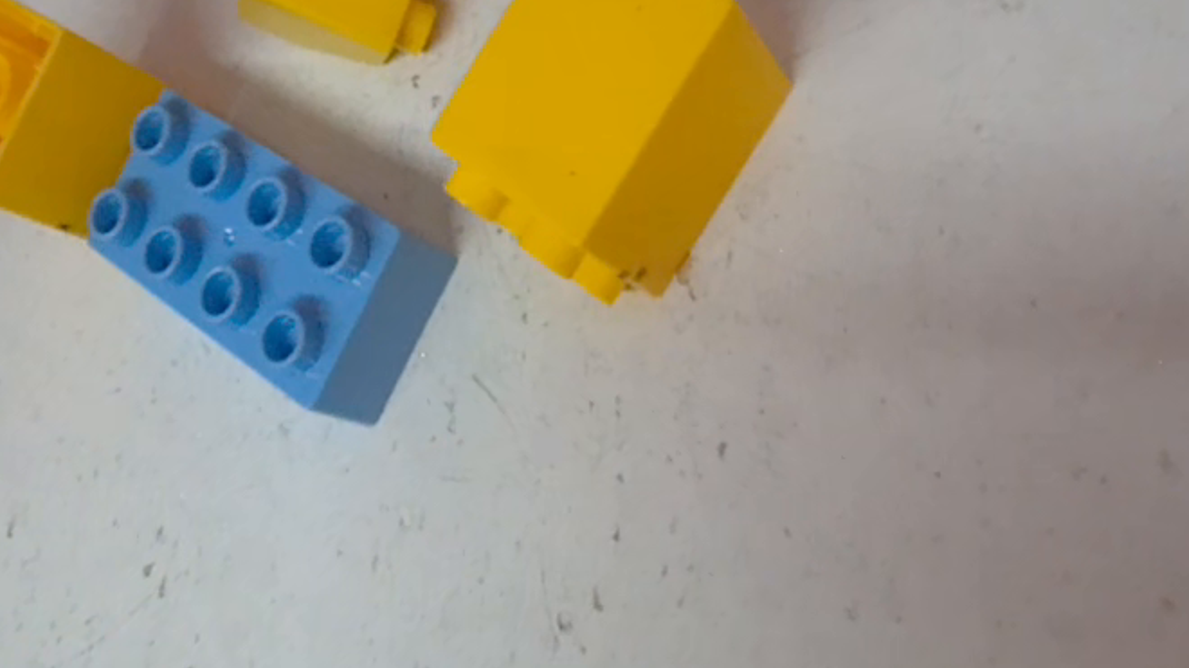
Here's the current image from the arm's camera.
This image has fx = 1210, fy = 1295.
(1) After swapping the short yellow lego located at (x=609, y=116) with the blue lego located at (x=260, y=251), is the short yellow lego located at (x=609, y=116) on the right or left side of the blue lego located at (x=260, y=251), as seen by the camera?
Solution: left
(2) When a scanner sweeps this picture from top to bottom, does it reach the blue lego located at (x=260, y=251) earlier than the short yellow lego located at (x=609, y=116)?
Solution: no
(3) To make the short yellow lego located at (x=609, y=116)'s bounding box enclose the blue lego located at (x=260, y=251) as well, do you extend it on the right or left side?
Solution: left
